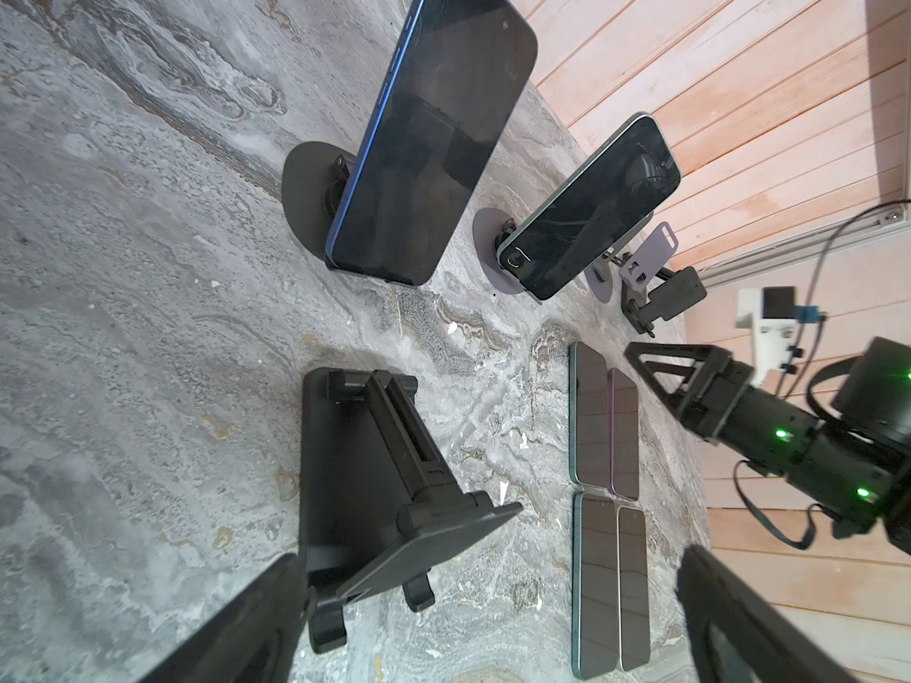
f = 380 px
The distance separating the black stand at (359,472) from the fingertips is 15 centimetres.
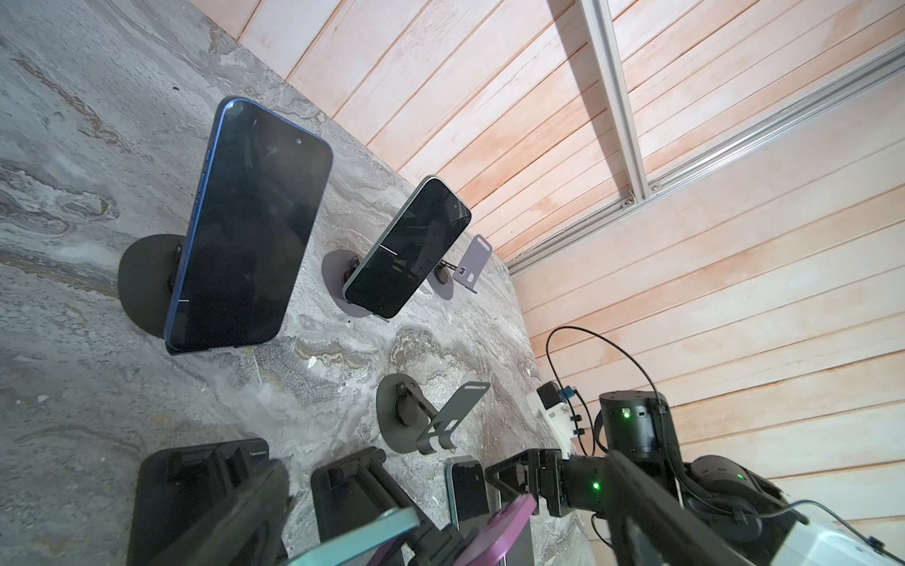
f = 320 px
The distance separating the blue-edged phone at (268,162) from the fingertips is 18 centimetres.
